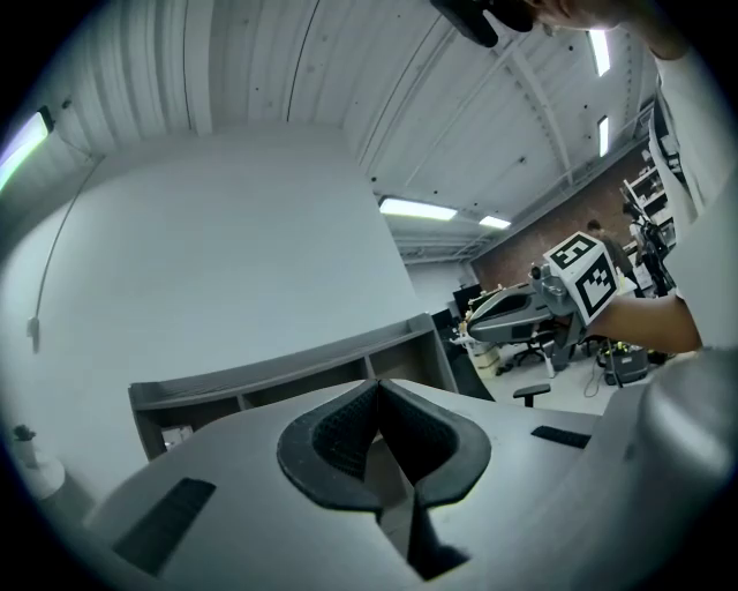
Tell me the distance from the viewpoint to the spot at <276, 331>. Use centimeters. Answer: Approximately 50.8 centimeters.
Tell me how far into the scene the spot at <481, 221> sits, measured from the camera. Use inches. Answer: Approximately 112.7 inches.
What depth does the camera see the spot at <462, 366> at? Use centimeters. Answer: Approximately 115.4 centimeters.
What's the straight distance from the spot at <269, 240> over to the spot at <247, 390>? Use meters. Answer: Approximately 0.523 meters.
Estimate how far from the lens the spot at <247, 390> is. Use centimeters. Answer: Approximately 32.2 centimeters.
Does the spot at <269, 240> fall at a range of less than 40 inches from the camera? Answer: Yes.
